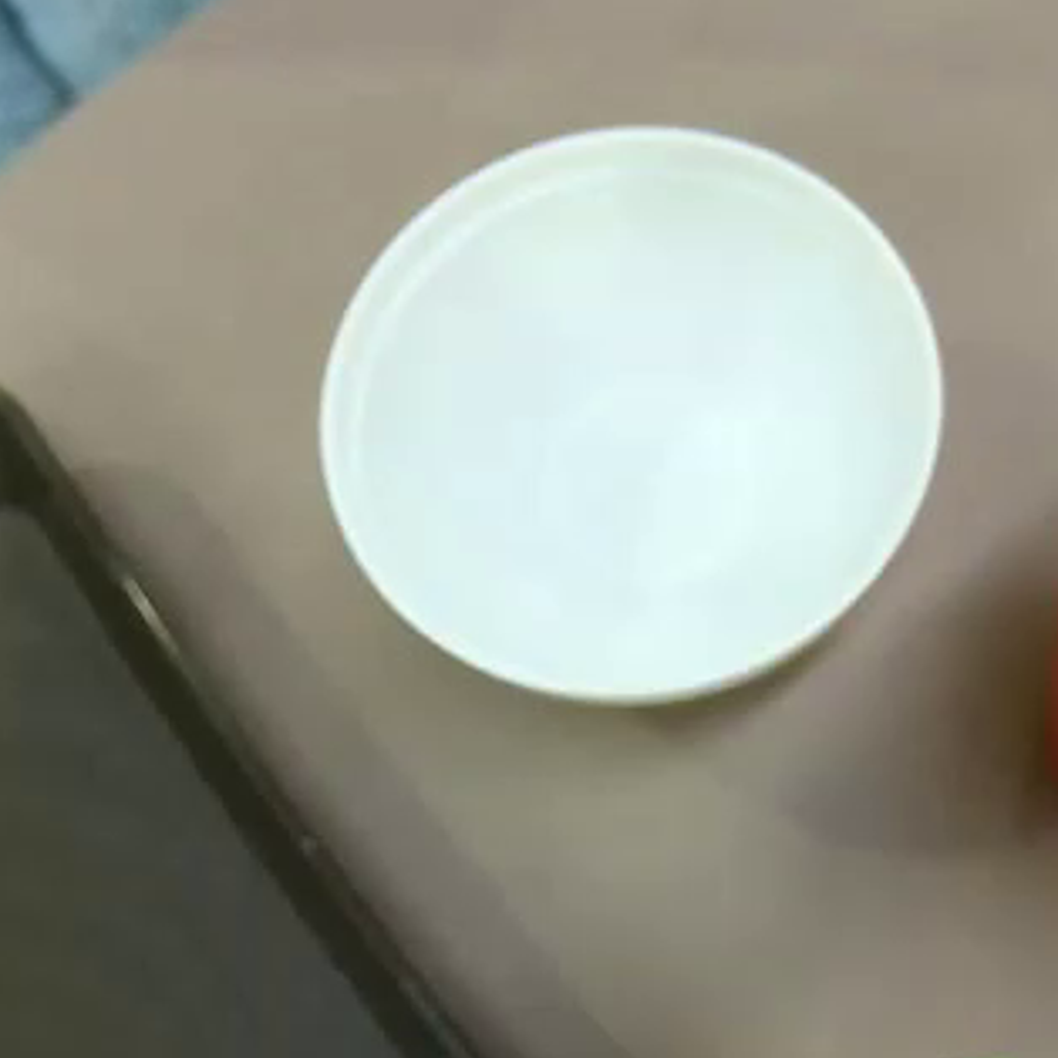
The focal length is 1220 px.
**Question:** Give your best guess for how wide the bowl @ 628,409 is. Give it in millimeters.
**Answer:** 118 mm or so.

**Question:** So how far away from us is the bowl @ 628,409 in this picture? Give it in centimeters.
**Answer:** It's roughly 25.2 cm from the lens.

